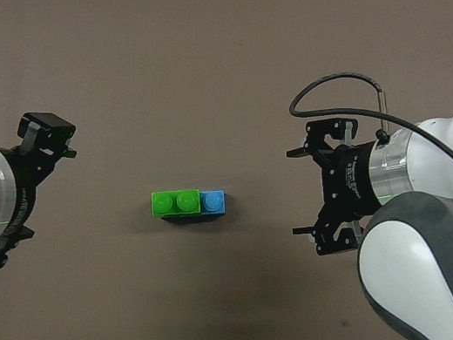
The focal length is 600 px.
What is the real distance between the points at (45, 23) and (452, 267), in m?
0.709
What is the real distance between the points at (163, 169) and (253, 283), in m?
0.207
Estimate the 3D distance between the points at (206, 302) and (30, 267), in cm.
25.5
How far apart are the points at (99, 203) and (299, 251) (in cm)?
29.2
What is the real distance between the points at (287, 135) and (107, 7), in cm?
32.9
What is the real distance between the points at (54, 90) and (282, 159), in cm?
35.0
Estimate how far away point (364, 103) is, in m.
0.873
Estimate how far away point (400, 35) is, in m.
0.882
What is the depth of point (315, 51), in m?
0.879
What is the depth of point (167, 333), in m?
0.836
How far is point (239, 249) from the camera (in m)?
0.843
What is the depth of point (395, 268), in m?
0.413
